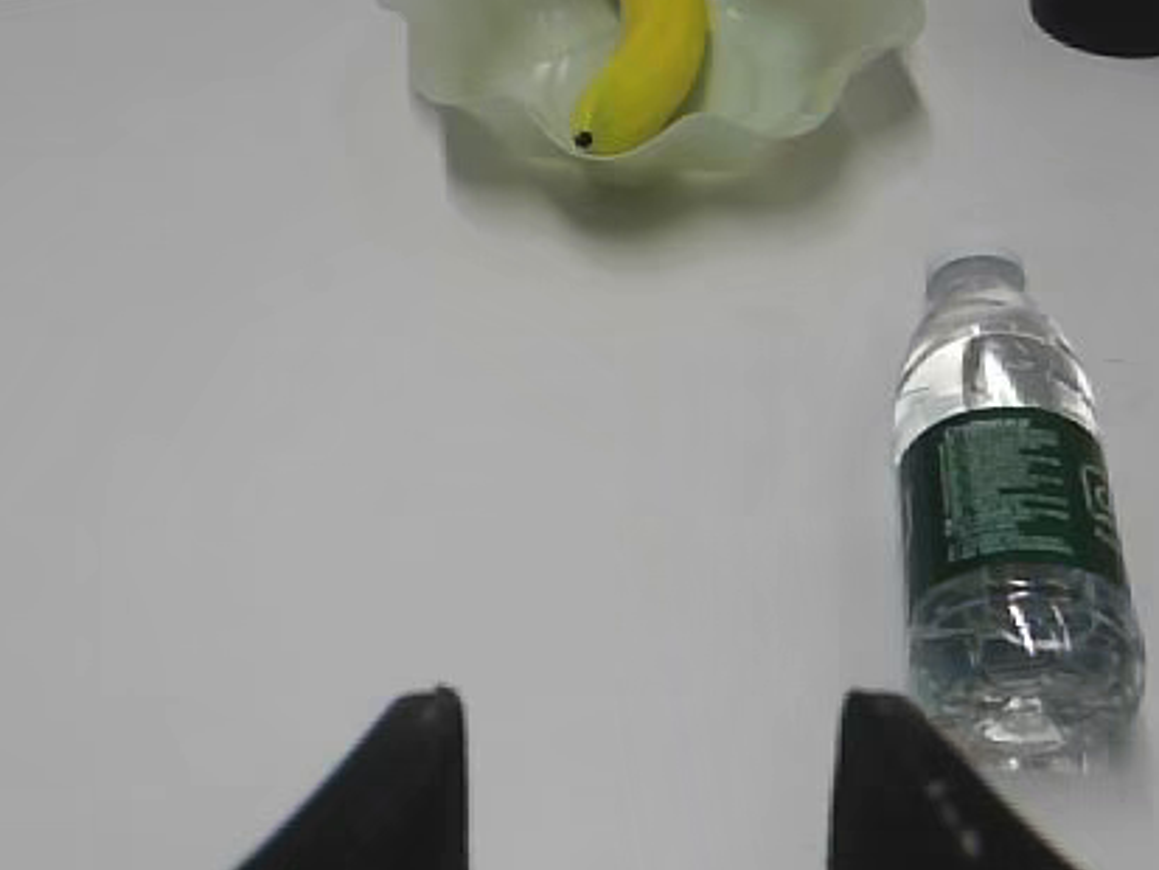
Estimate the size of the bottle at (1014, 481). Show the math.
Real size ≈ 15.9 cm
Endpoints: (1001, 254), (1032, 764)
Apparent size = √((1032 - 1001)² + (764 - 254)²) = 511 px
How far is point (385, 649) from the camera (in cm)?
41.4
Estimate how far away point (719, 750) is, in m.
0.385
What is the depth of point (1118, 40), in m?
0.578
